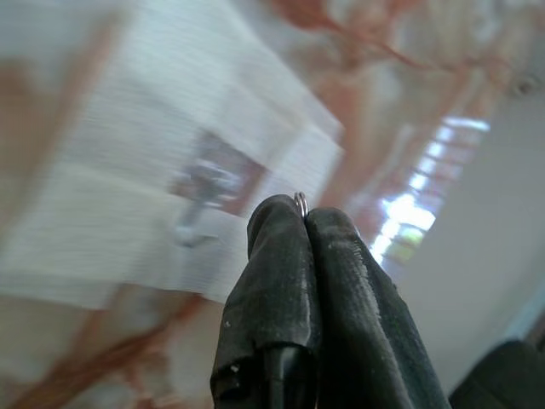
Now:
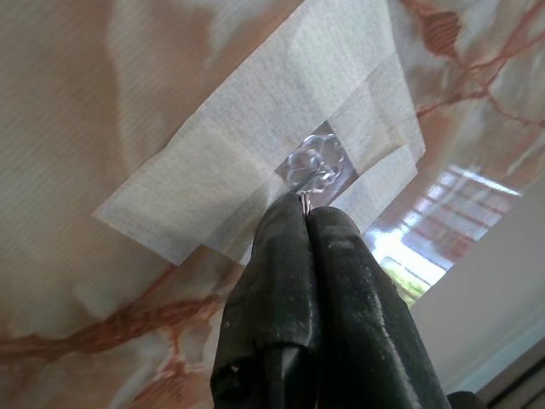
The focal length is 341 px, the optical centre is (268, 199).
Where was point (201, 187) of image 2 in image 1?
[90, 229]
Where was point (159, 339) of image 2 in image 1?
[113, 384]
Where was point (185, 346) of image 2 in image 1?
[147, 382]
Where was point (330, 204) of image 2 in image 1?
[251, 207]
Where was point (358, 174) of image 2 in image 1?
[270, 169]
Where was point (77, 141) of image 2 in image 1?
out of view
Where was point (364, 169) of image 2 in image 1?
[274, 163]
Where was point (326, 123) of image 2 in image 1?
[208, 130]
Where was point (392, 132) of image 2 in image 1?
[293, 120]
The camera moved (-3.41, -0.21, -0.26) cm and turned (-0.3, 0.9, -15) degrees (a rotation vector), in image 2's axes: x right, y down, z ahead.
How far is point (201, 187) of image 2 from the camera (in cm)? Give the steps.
In image 1: (90, 229)
Lens distortion: small
Corrected for the turn = (90, 229) rotated by (0.3, -0.9, 15) degrees = (82, 179)
Shift in x = 82 − 201 = -119 px
Pixels from centre = 82 − 268 = -186 px
Depth = (focal length × move right − pixels from centre × move ahead) / shift = (341 × (-3.41) − (-186) × (-0.26)) / (-119) = (-1162.81 − 48.36) / (-119) = -1211.17 / (-119) = 10.2 cm
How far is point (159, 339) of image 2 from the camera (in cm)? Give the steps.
In image 1: (113, 384)
Lens distortion: small
Corrected for the turn = (113, 384) rotated by (0.3, -0.9, 15) degrees = (64, 336)
Shift in x = 64 − 159 = -95 px
Pixels from centre = 64 − 268 = -204 px
Depth = (focal length × move right − pixels from centre × move ahead) / shift = (341 × (-3.41) − (-204) × (-0.26)) / (-95) = (-1162.81 − 53.04) / (-95) = -1215.85 / (-95) = 12.8 cm
